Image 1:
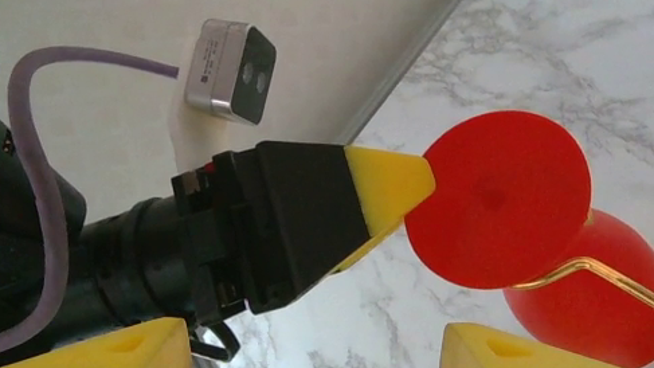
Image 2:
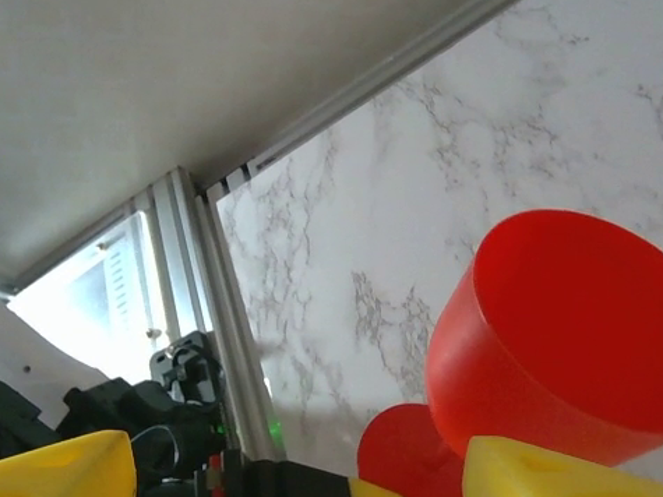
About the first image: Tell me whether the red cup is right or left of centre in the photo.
right
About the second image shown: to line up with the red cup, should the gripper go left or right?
right
